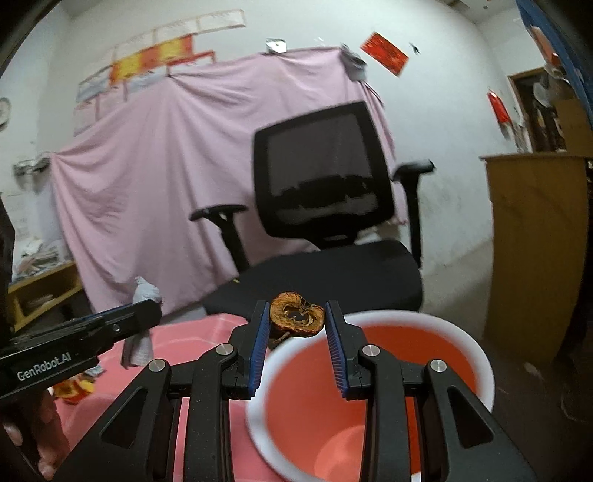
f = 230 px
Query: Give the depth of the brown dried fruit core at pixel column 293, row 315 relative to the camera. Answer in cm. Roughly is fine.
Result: Roughly 12 cm
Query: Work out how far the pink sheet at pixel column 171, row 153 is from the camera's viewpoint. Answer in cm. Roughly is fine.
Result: Roughly 90 cm
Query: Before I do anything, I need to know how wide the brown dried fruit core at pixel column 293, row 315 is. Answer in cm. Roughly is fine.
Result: Roughly 3 cm
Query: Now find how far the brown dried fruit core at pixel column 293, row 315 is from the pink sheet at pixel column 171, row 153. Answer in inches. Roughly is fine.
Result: Roughly 43 in
